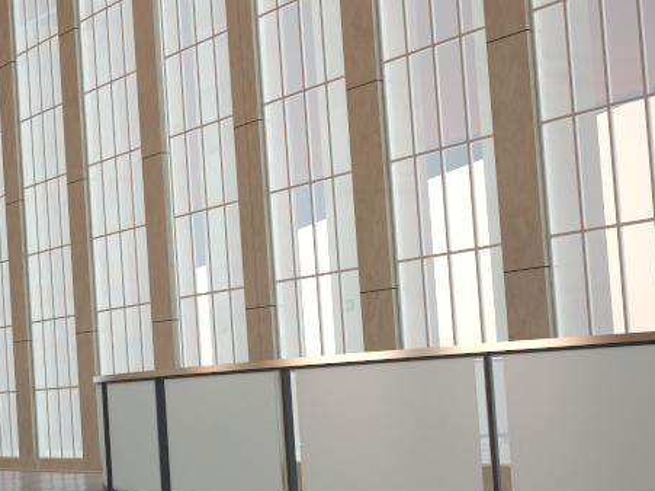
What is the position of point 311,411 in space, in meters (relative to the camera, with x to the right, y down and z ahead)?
(-0.17, 1.76, 13.56)

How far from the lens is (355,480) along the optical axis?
43.2ft

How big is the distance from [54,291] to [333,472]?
61.0ft

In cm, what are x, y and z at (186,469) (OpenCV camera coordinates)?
(-167, 266, 1507)

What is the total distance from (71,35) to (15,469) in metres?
10.1

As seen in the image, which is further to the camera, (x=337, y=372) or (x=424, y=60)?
(x=424, y=60)

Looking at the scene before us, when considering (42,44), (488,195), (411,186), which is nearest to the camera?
(488,195)

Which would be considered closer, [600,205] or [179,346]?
[600,205]

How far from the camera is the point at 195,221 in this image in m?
26.1

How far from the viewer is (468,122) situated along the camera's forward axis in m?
20.3

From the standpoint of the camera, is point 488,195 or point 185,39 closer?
point 488,195

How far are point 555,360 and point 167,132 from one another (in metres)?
16.0

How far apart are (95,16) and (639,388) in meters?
20.1

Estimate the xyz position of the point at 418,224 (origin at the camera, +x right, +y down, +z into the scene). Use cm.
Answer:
(148, -33, 2109)

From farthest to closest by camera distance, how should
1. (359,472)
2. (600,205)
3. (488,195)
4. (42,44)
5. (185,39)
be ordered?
(42,44) > (185,39) > (488,195) > (600,205) > (359,472)

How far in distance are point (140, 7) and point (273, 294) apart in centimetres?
753

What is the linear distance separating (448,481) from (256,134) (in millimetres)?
12719

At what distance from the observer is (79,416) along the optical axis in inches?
1169

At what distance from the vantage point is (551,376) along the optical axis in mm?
12324

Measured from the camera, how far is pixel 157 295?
2688 centimetres

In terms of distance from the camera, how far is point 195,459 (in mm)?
14905

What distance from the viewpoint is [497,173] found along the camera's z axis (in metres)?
19.6

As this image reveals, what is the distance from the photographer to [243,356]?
976 inches
